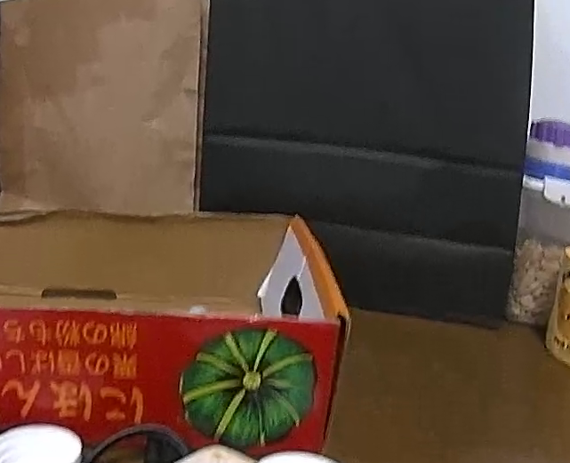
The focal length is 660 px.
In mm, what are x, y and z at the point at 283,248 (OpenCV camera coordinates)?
(-1, 12, 487)

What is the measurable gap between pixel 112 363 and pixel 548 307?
389 mm

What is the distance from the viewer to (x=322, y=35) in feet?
1.643

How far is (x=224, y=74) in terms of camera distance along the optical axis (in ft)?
1.680

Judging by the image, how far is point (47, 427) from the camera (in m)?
0.278

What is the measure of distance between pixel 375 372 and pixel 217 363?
158 mm

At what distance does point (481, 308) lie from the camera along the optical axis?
51.5cm

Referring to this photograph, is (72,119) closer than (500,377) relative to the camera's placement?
No

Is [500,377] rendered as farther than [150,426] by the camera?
Yes

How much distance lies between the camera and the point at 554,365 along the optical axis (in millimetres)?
449

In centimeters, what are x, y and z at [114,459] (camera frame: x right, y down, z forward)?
(-7.4, 9.9, 27.0)

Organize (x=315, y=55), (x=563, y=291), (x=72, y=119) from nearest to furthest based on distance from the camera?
(x=563, y=291) → (x=315, y=55) → (x=72, y=119)

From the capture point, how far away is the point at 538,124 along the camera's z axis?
0.512 meters

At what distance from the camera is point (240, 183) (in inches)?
20.62

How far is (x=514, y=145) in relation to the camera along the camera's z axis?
0.492 m

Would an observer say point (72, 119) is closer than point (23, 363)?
No

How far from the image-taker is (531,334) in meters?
0.509

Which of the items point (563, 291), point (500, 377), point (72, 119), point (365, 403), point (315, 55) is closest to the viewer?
point (365, 403)

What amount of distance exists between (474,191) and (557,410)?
188 millimetres

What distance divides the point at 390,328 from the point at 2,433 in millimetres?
298

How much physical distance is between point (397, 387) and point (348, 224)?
166 millimetres

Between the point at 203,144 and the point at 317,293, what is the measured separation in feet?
0.739

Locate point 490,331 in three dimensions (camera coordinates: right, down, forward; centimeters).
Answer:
(16.5, 7.2, 50.7)
